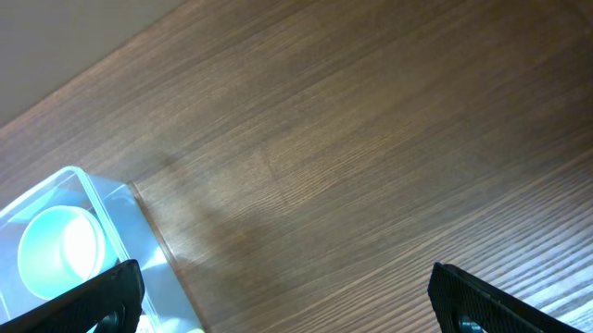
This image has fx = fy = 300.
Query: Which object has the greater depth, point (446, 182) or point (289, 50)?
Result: point (289, 50)
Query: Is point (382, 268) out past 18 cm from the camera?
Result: yes
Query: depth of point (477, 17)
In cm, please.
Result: 41.4 cm
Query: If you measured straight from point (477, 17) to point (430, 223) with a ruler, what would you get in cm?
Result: 29.4 cm
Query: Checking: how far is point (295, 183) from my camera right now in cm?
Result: 41.7 cm
